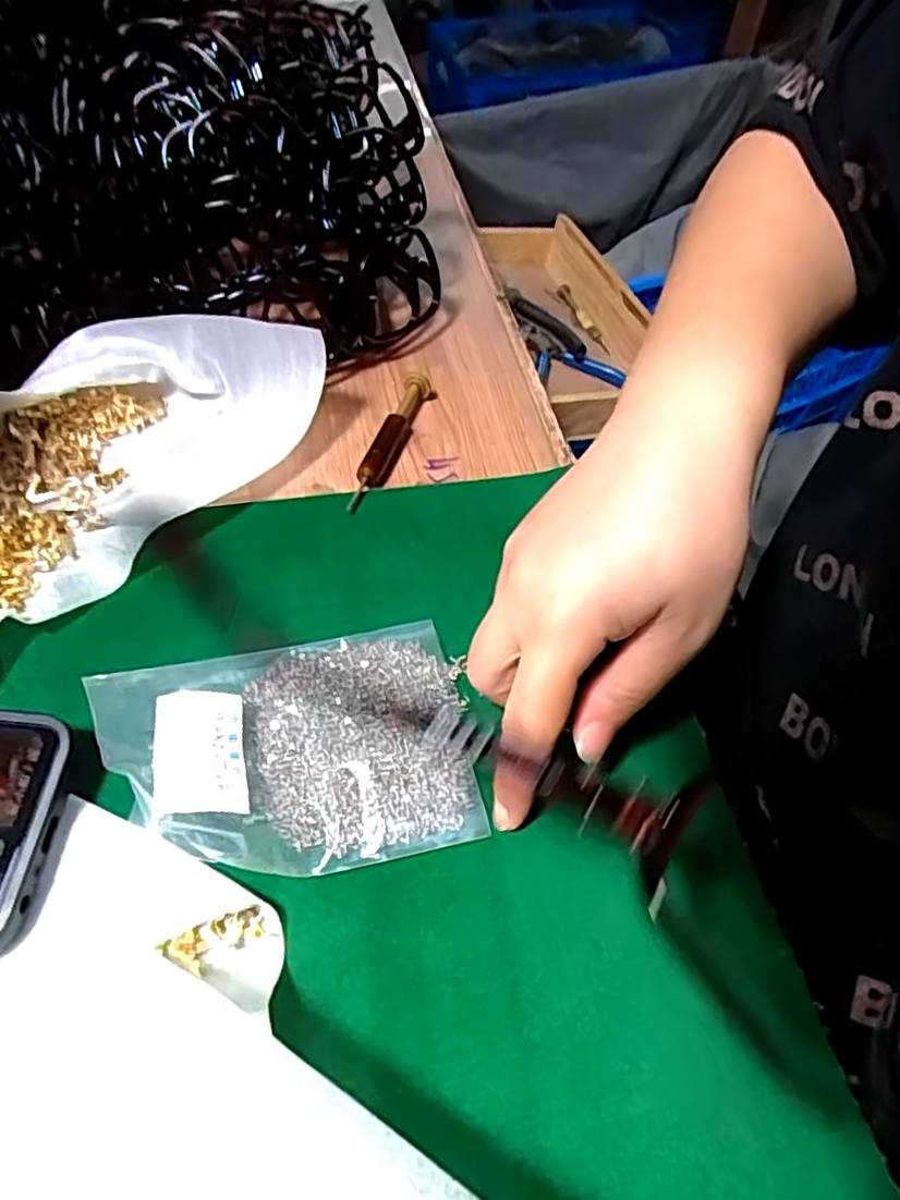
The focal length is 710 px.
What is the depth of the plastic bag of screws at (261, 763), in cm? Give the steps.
Edge pixels: (100, 759), (457, 700)
Real size across the view ≈ 13.2 cm
Size in pixels = √((457 - 100)² + (759 - 700)²) = 362 px
Depth = focal length · real size / size in pixels = 710 · 13.2 / 362 = 25.9 cm
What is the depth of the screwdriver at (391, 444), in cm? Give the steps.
Edge pixels: (427, 377), (349, 513)
Real size across the view ≈ 8.1 cm
Size in pixels = √((427 - 349)² + (513 - 377)²) = 157 px
Depth = focal length · real size / size in pixels = 710 · 8.1 / 157 = 36.6 cm
